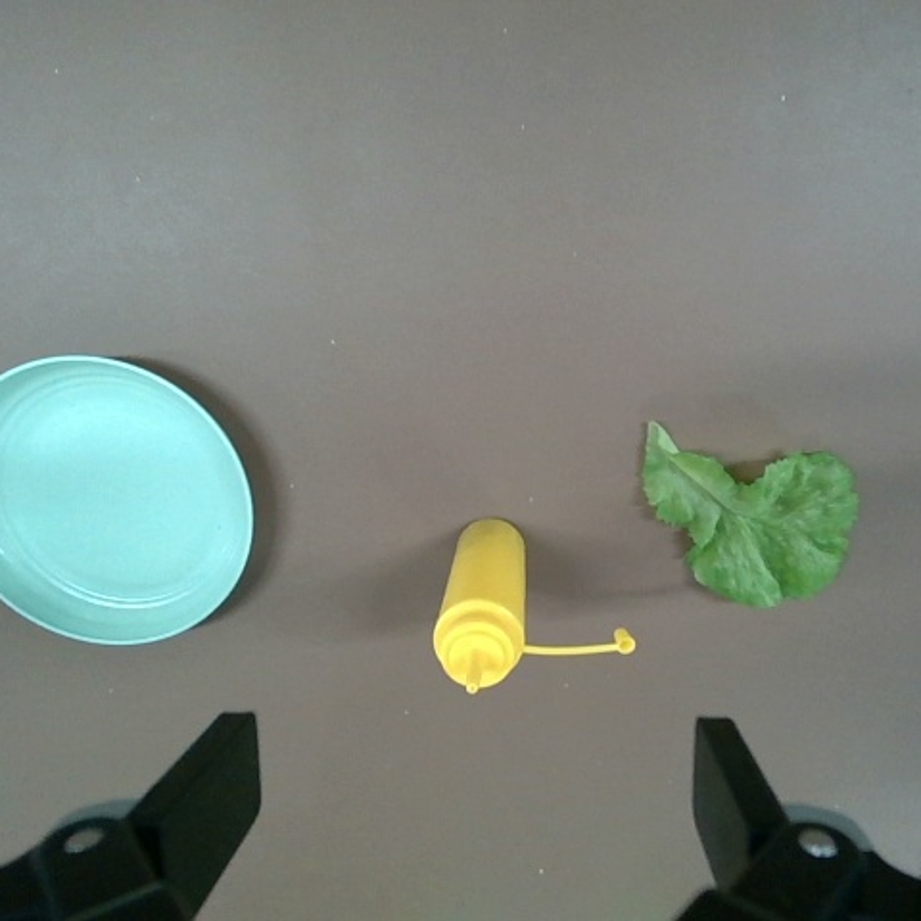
Query: If I push the green lettuce leaf from its right side, will it move toward the centre or away from the centre of the photo?
Result: toward the centre
Query: If the green lettuce leaf tows the yellow squeeze bottle seen at (478, 632) behind it, which way is the pair heading in the image, right or left?
Result: right
